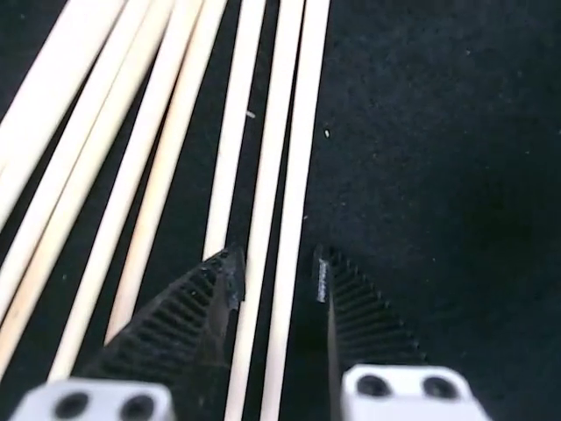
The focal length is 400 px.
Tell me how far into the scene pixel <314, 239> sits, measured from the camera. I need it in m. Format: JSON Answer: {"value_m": 0.122}
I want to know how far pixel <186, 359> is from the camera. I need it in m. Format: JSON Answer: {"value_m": 0.087}
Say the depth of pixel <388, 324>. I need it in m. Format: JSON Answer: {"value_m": 0.096}
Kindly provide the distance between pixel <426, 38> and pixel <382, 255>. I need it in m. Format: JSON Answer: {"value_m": 0.063}
